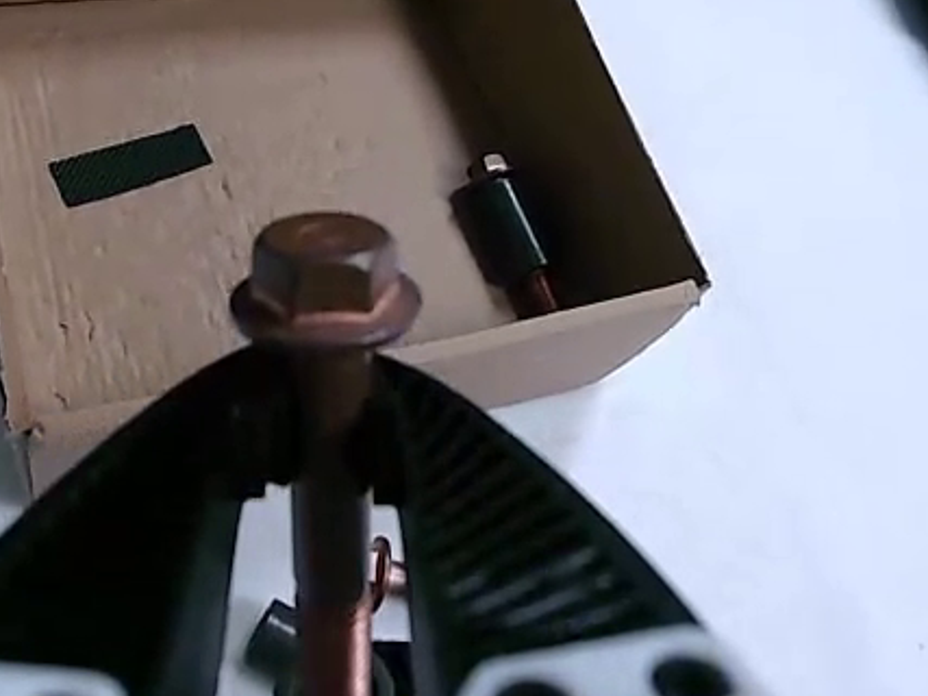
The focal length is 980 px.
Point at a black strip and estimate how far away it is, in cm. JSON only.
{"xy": [129, 164], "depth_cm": 33.0}
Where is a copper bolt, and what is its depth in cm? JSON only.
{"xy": [324, 286], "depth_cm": 10.1}
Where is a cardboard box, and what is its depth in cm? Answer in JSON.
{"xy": [581, 168], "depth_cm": 34.6}
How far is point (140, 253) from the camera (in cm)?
31.4
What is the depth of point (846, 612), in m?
0.310
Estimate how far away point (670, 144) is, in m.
0.403
